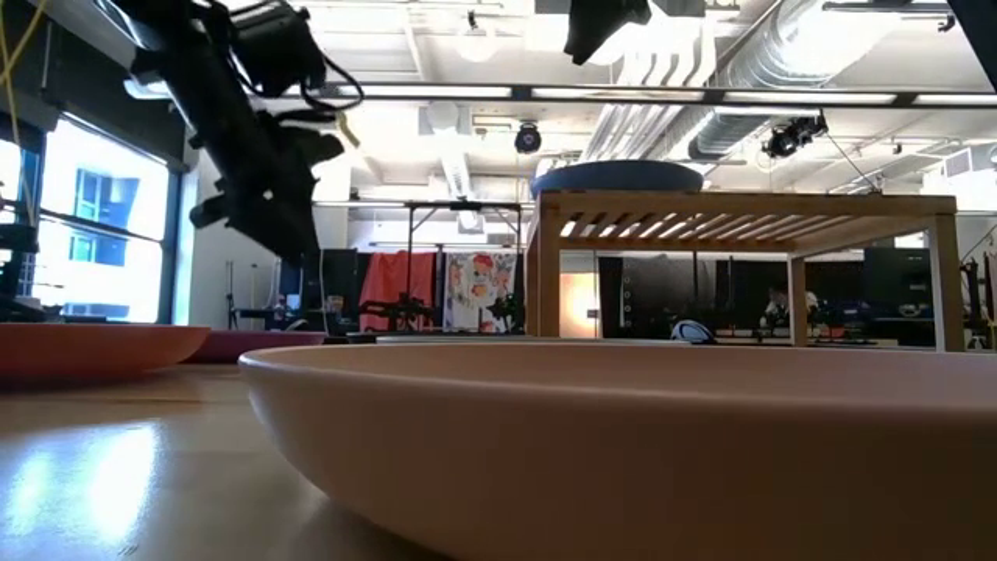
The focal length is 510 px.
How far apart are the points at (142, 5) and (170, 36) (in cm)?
2.9
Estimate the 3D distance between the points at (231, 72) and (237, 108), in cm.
3.4
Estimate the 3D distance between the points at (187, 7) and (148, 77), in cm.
6.9
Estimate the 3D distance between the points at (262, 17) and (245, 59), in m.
0.050
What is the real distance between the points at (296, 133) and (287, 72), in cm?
5.7
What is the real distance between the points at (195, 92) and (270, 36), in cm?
8.2
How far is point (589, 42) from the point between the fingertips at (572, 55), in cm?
2.4
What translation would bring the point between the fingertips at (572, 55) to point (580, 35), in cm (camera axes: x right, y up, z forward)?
0.4, 1.0, -2.4
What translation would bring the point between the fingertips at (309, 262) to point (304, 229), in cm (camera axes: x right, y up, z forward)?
0.4, 3.0, -2.3
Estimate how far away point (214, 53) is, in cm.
43.9
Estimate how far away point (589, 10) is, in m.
0.497
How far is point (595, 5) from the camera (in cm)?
49.1
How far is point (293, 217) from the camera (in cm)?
47.4
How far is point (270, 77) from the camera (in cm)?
46.0
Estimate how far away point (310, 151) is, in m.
0.419
